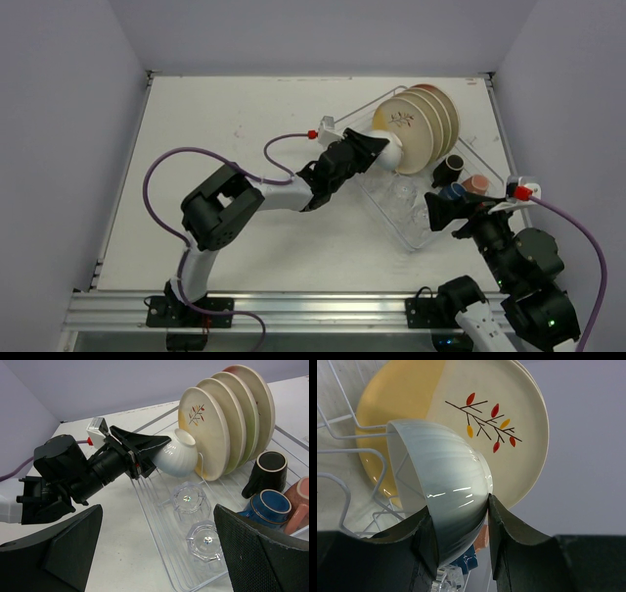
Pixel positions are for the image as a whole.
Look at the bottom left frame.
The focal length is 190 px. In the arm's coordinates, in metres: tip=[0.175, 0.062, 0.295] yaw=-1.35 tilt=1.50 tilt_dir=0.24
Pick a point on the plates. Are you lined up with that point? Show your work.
Plates: at (227, 418)
Spot straight below the gripper: (201, 556)
Error right in the picture ≈ 0.088 m
Error up in the picture ≈ 0.221 m
Picture right, in the arm's axes = (cos(yaw), sin(yaw)) = (cos(-1.35), sin(-1.35)) = (0.219, -0.976)
Picture up, in the arm's axes = (-sin(yaw), cos(yaw)) = (0.976, 0.219)
Move = error right · picture right + error up · picture up = 0.088 · (0.219, -0.976) + 0.221 · (0.976, 0.219) = (0.235, -0.037) m
New position = tip + move = (0.175, 0.062) + (0.235, -0.037) = (0.410, 0.025) m
Distance to move = √(0.235² + (-0.037)²) = 0.238 m
Lined up (within 0.02 m)? 0.238 ≥ 0.02, so no
